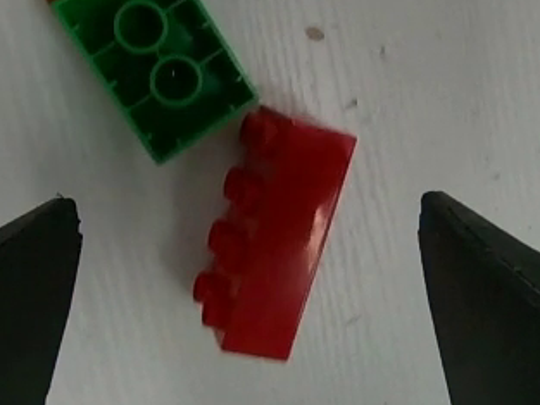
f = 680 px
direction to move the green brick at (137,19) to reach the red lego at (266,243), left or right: right
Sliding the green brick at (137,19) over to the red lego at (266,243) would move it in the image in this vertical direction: down.
